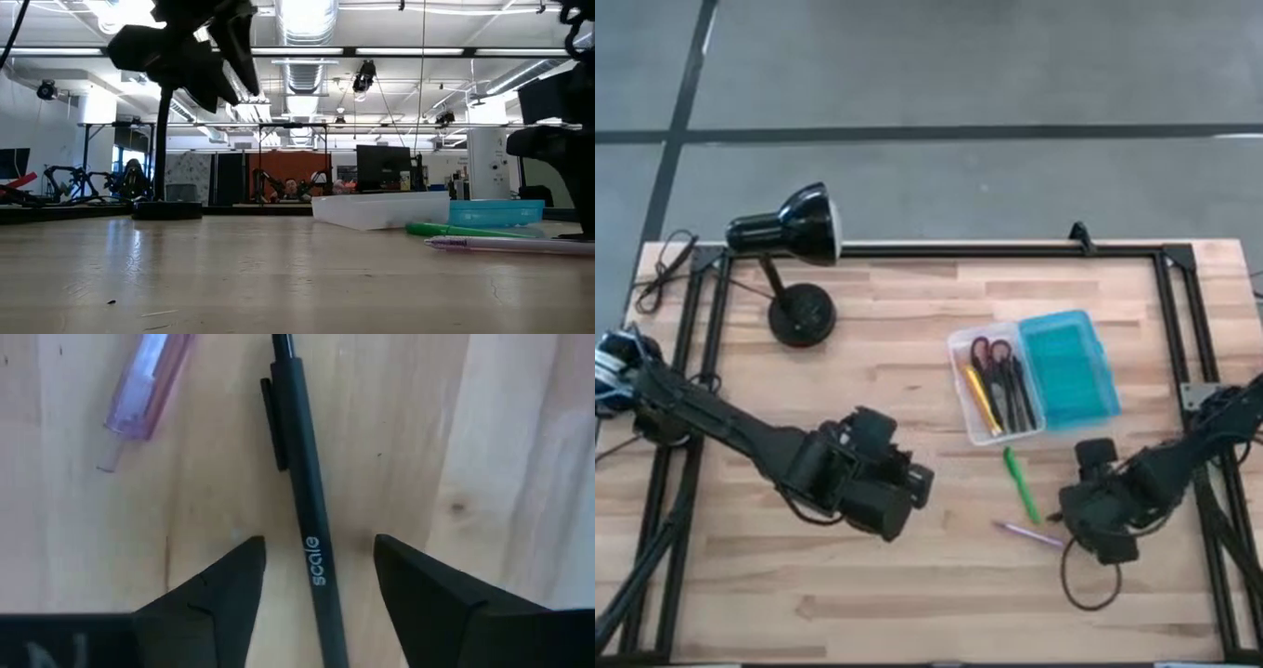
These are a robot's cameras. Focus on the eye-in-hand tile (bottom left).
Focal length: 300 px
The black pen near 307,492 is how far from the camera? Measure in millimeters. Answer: Roughly 95 mm.
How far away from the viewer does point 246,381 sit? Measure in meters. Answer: Roughly 0.085 m.
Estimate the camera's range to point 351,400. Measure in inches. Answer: Roughly 3.5 in.
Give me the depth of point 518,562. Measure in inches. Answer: Roughly 4.2 in.
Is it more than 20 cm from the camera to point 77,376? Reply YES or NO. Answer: NO.
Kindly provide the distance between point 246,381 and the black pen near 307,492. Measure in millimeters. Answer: Roughly 37 mm.
